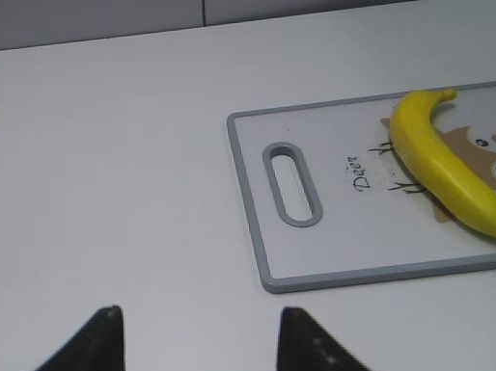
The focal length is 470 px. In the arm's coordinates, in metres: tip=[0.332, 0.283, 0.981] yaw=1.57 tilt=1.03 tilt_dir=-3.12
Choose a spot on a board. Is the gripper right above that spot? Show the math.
Board: pixel (266, 261)
Where the gripper would land: below the image
Error right in the image ≈ 0.053 m
Error up in the image ≈ 0.167 m
Image right, in the arm's axes = (cos(yaw), sin(yaw)) = (cos(1.57), sin(1.57)) = (0.001, 1.000)
Image up, in the arm's axes = (-sin(yaw), cos(yaw)) = (-1.000, 0.001)
Move = error right × image right + error up × image up = 0.053 × (0.001, 1.000) + 0.167 × (-1.000, 0.001) = (-0.167, 0.053) m
Target = tip + move = (0.332, 0.283) + (-0.167, 0.053) = (0.165, 0.336) m
Length of the move = √((-0.167)² + 0.053²) = 0.175 m
Lined up (within 0.02 m)? 0.175 ≥ 0.02, so no
